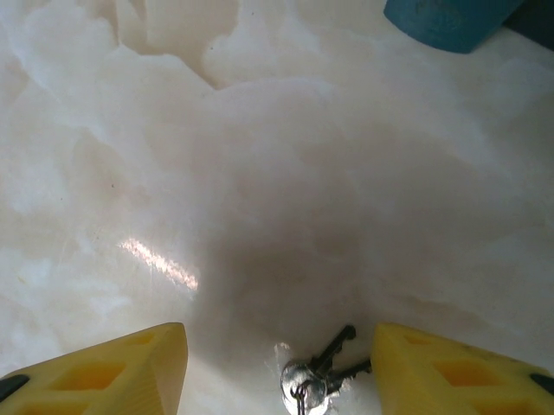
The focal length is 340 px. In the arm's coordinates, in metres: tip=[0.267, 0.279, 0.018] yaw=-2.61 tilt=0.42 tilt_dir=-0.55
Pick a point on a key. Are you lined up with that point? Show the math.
Key: pixel (336, 347)
Spot straight below the gripper: (285, 326)
Gap right in the picture ≈ 0.015 m
Gap up in the picture ≈ -0.006 m
Picture right, in the arm's axes = (cos(yaw), sin(yaw)) = (cos(-2.61), sin(-2.61)) = (-0.862, -0.507)
Picture up, in the arm's axes = (-sin(yaw), cos(yaw)) = (0.507, -0.862)
Move = gap right * picture right + gap up * picture up = 0.015 * (-0.862, -0.507) + (-0.006) * (0.507, -0.862) = (-0.016, -0.002) m
New position = tip + move = (0.267, 0.279) + (-0.016, -0.002) = (0.251, 0.277) m
Distance to move = sqrt((-0.016)^2 + (-0.002)^2) = 0.016 m
Lined up (within 0.02 m)? 0.016 < 0.02, so yes
